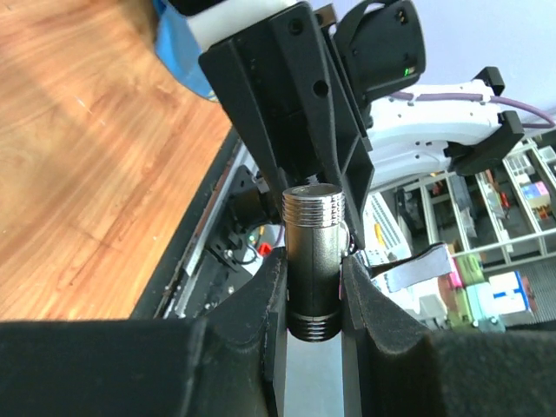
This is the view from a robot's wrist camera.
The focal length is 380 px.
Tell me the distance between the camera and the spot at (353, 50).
10.3 inches
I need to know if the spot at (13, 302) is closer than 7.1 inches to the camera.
No
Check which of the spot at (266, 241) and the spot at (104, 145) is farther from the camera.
The spot at (266, 241)
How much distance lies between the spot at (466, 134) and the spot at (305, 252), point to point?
14.1 inches
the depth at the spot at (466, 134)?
15.7 inches
